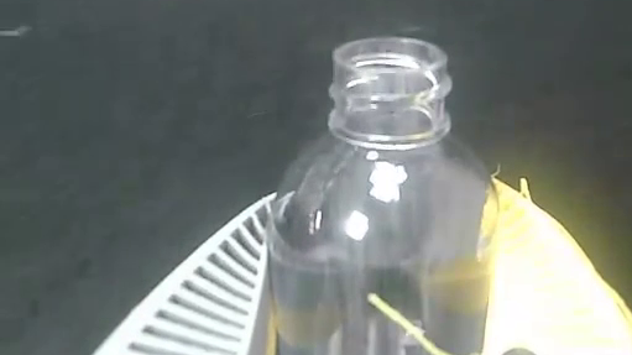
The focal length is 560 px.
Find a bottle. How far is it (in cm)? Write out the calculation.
Pixel: (380, 236)
Endpoints: (269, 226), (494, 226)
Span in the image = 494 - 269 = 225 px
Actual span ≈ 4.1 cm
Distance from the camera = focal length * actual span / span in the image = 560 * 4.1 / 225 = 10.2 cm
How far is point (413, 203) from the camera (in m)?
0.096
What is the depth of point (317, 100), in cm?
28.0
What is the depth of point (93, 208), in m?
0.252
